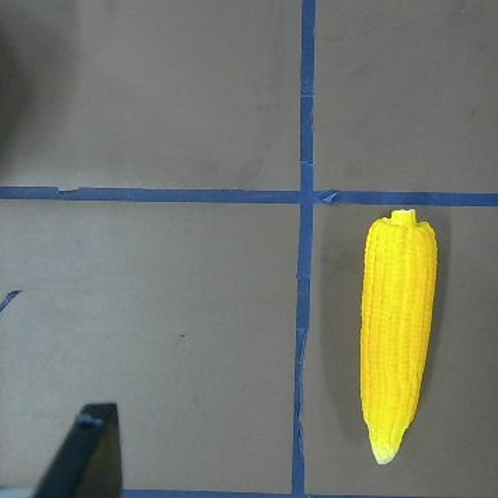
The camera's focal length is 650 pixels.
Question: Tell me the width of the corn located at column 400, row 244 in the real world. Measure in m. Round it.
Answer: 0.05 m wide.

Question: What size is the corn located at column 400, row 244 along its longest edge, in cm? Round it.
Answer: I'd put the corn located at column 400, row 244 at 19 cm.

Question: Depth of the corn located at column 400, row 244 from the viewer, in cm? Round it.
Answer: That's 45 cm.

